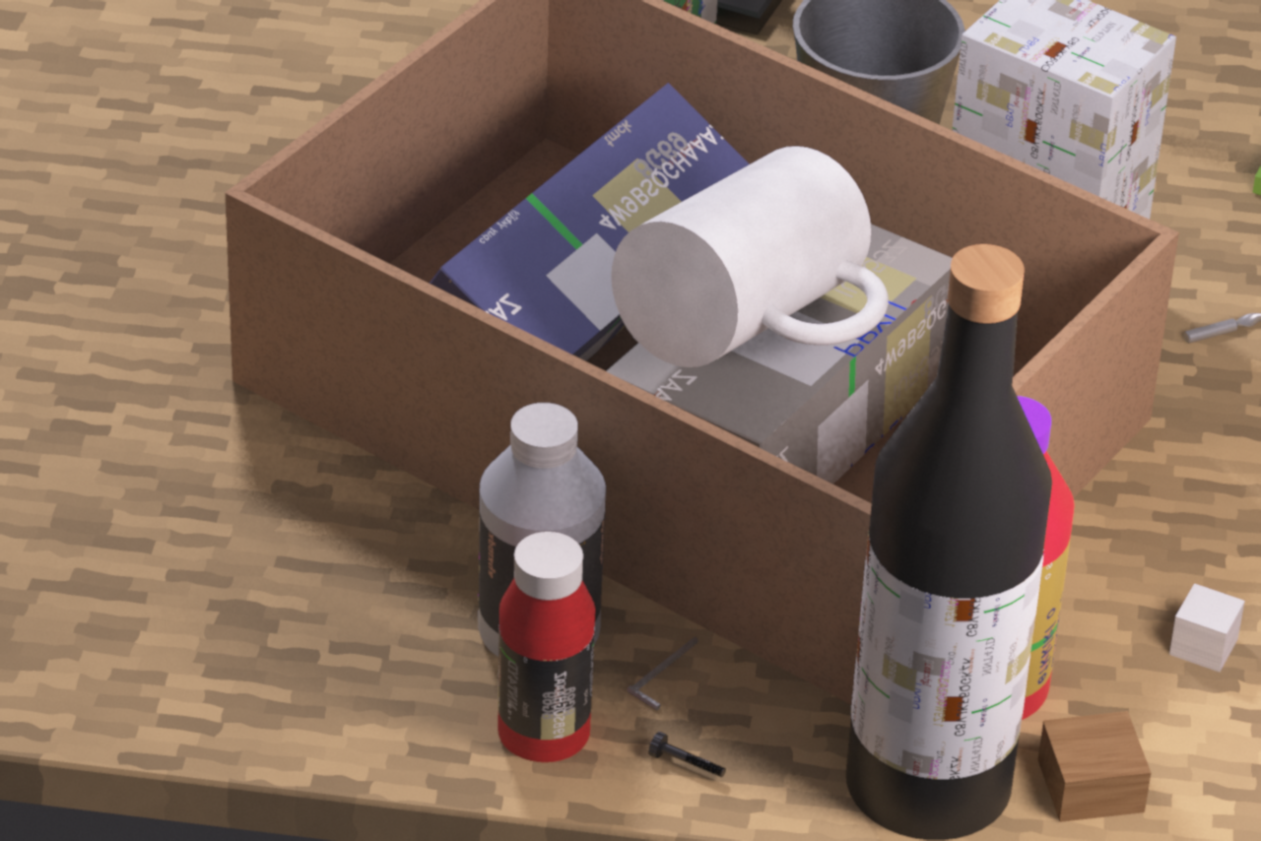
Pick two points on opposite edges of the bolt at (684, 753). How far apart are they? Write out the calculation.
Actual span ≈ 3.3 cm
Endpoints: (651, 742), (720, 765)
Apparent span = √((720 - 651)² + (765 - 742)²) = 73 px
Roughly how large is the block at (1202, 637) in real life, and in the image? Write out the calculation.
Actual span ≈ 3.5 cm
Endpoints: (1194, 663), (1219, 592)
Apparent span = √((1219 - 1194)² + (663 - 592)²) = 75 px
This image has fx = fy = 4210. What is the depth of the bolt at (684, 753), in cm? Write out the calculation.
Distance from the camera = focal length · actual span / apparent span = 4210 · 3.3 / 73 = 190.3 cm
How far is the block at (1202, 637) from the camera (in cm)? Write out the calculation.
Distance from the camera = focal length · actual span / apparent span = 4210 · 3.5 / 75 = 196.5 cm
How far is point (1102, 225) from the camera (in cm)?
205.1
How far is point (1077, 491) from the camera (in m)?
2.066
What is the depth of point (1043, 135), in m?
2.082
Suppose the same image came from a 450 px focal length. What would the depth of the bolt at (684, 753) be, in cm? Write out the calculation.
Distance from the camera = focal length · actual span / apparent span = 450 · 3.3 / 73 = 20.3 cm
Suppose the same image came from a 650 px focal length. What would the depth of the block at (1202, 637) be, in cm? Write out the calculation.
Distance from the camera = focal length · actual span / apparent span = 650 · 3.5 / 75 = 30.3 cm
